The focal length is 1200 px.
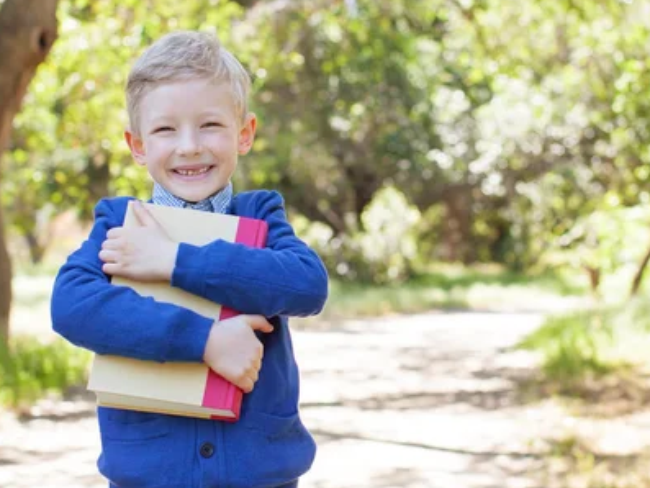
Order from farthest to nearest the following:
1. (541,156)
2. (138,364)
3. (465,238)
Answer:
(465,238)
(541,156)
(138,364)

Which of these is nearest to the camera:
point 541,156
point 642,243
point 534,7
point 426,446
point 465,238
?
point 426,446

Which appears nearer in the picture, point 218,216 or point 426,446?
point 218,216

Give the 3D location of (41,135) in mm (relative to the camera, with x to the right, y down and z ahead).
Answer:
(-3302, -1269, 14222)

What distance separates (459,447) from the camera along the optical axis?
8027 millimetres

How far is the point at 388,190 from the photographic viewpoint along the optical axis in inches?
1018

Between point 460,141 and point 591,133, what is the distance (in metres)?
3.27

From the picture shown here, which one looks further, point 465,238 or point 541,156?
point 465,238

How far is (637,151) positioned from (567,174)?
5237 millimetres

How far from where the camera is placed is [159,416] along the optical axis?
251 cm

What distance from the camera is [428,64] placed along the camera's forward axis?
26317 millimetres

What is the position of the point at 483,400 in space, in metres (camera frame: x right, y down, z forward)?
(1.38, 1.36, 10.40)

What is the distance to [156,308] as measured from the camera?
240cm

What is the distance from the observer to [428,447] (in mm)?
8029

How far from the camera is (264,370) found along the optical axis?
2.55 metres

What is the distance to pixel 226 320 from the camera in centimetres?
244

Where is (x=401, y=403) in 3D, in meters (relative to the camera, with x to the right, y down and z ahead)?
(0.66, 1.37, 10.32)

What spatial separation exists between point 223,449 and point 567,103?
22.7 meters

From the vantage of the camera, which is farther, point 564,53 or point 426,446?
point 564,53

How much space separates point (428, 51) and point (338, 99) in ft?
10.8

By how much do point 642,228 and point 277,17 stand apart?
9.80 m

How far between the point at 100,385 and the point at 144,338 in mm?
156

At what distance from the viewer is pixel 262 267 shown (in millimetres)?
2431
